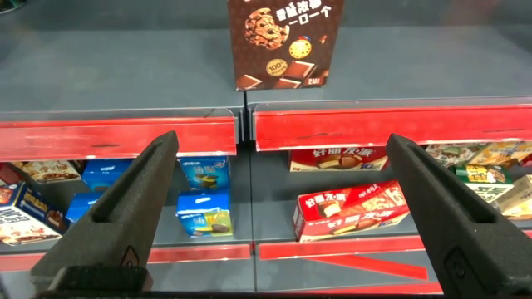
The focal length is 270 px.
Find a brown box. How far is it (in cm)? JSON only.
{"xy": [283, 29], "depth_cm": 23.7}
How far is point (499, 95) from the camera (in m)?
0.276
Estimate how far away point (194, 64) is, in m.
0.303
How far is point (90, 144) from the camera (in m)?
0.264
